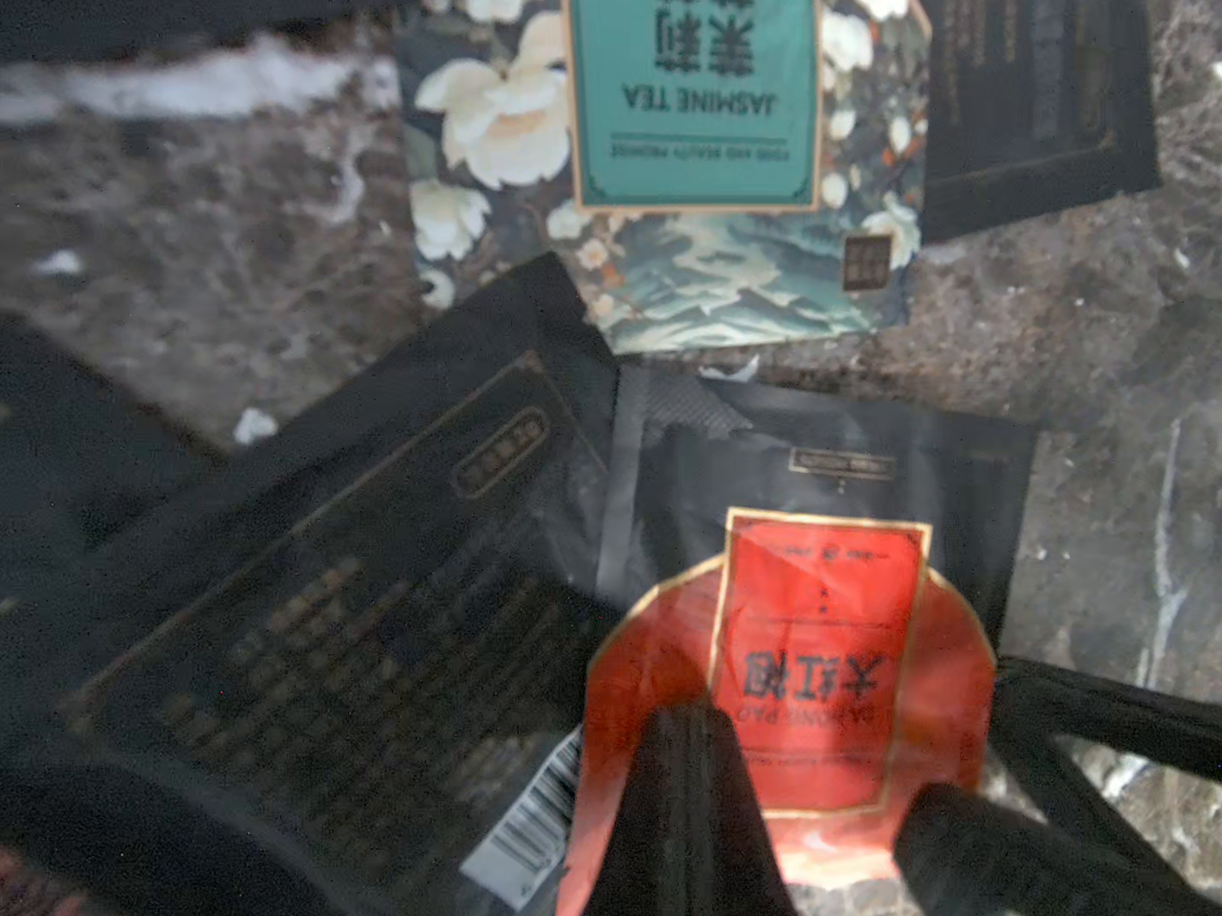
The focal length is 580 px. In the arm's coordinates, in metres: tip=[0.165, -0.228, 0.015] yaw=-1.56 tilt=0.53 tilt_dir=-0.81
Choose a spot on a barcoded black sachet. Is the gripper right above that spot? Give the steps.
Barcoded black sachet: pixel (279, 757)
Where the gripper would land: (689, 721)
Offset right in the picture: about -0.056 m
Offset up in the picture: about 0.014 m, ignoring height (the point only appears below the landing spot because of the viewpoint)
Picture right, in the arm's axes = (cos(yaw), sin(yaw)) = (cos(-1.56), sin(-1.56)) = (0.011, -1.000)
Picture up, in the arm's axes = (-sin(yaw), cos(yaw)) = (1.000, 0.011)
Move = offset right * picture right + offset up * picture up = -0.056 * (0.011, -1.000) + 0.014 * (1.000, 0.011) = (0.013, 0.056) m
Target = tip + move = (0.165, -0.228) + (0.013, 0.056) = (0.178, -0.172) m
Length of the move = sqrt(0.013^2 + 0.056^2) = 0.057 m
Lined up (within 0.02 m)? 0.057 >= 0.02, so no
